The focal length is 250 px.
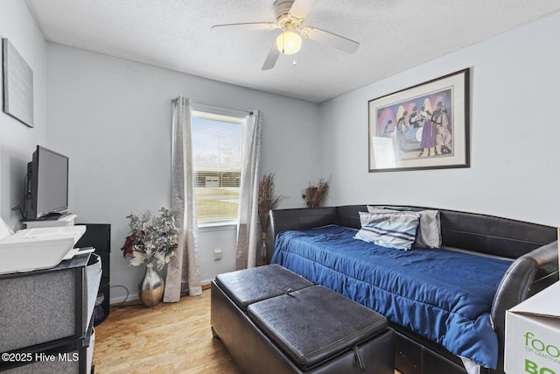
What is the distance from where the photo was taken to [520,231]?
1.94 meters

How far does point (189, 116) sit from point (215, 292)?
191cm

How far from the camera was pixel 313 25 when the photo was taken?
6.63 feet

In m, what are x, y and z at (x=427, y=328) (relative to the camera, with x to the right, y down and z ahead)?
(0.85, 0.82, 1.44)

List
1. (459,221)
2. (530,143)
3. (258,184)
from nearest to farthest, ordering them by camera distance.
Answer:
(530,143) < (459,221) < (258,184)

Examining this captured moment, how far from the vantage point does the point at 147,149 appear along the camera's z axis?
271 centimetres

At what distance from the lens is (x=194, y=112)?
298 centimetres

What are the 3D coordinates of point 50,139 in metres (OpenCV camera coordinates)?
(-2.09, -0.43, 2.27)

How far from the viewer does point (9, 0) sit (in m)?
1.48

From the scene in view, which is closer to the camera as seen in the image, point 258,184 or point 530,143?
point 530,143

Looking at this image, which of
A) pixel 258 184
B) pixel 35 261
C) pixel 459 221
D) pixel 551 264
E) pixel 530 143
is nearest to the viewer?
pixel 35 261

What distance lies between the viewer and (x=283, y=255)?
9.30 ft

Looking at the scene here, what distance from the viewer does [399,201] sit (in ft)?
9.41

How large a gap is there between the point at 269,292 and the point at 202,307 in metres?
1.21

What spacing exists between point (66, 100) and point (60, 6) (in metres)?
0.83

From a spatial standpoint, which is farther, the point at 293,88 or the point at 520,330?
the point at 293,88

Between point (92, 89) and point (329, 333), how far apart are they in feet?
9.64

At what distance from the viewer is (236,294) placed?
1704 millimetres

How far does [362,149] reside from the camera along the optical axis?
3297mm

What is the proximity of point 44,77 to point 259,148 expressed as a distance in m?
2.16

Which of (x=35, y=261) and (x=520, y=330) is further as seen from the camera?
(x=35, y=261)

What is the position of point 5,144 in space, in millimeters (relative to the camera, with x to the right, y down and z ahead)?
(-1587, -248, 1439)

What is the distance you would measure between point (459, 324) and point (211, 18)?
2.54 m
